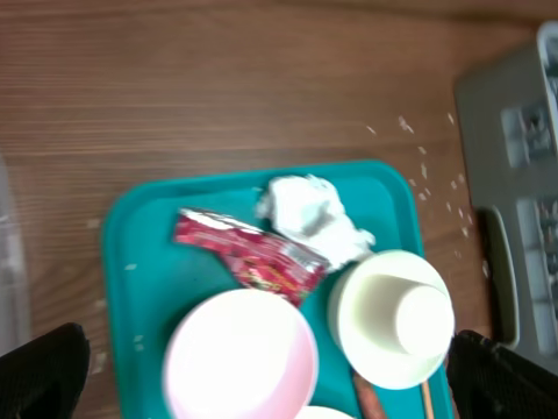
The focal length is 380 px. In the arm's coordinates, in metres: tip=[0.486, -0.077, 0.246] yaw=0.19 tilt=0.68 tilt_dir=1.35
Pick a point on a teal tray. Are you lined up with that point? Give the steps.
Teal tray: pixel (164, 274)
Spot straight below the gripper: (179, 290)
Gap right in the image ≈ -0.013 m
Gap up in the image ≈ 0.015 m
Image right, in the arm's axes = (cos(yaw), sin(yaw)) = (cos(0.19), sin(0.19)) = (0.982, 0.189)
Image up, in the arm's axes = (-sin(yaw), cos(yaw)) = (-0.189, 0.982)
Move = gap right · image right + gap up · image up = -0.013 · (0.982, 0.189) + 0.015 · (-0.189, 0.982) = (-0.016, 0.012) m
New position = tip + move = (0.486, -0.077) + (-0.016, 0.012) = (0.470, -0.065) m
Distance to move = √((-0.016)² + 0.012²) = 0.02000 m
Lined up (within 0.02 m)? 0.02000 ≥ 0.02, so no
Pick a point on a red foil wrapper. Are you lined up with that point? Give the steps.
Red foil wrapper: pixel (272, 263)
Spot straight below the gripper: (179, 290)
Gap right in the image ≈ 0.073 m
Gap up in the image ≈ 0.025 m
Image right, in the arm's axes = (cos(yaw), sin(yaw)) = (cos(0.19), sin(0.19)) = (0.982, 0.189)
Image up, in the arm's axes = (-sin(yaw), cos(yaw)) = (-0.189, 0.982)
Move = gap right · image right + gap up · image up = 0.073 · (0.982, 0.189) + 0.025 · (-0.189, 0.982) = (0.067, 0.038) m
New position = tip + move = (0.486, -0.077) + (0.067, 0.038) = (0.553, -0.039) m
Distance to move = √(0.067² + 0.038²) = 0.077 m
Lined up (within 0.02 m)? 0.077 ≥ 0.02, so no
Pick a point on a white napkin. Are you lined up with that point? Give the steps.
White napkin: pixel (300, 204)
Spot straight below the gripper: (179, 290)
Gap right in the image ≈ 0.101 m
Gap up in the image ≈ 0.078 m
Image right, in the arm's axes = (cos(yaw), sin(yaw)) = (cos(0.19), sin(0.19)) = (0.982, 0.189)
Image up, in the arm's axes = (-sin(yaw), cos(yaw)) = (-0.189, 0.982)
Move = gap right · image right + gap up · image up = 0.101 · (0.982, 0.189) + 0.078 · (-0.189, 0.982) = (0.084, 0.096) m
New position = tip + move = (0.486, -0.077) + (0.084, 0.096) = (0.570, 0.019) m
Distance to move = √(0.084² + 0.096²) = 0.128 m
Lined up (within 0.02 m)? 0.128 ≥ 0.02, so no
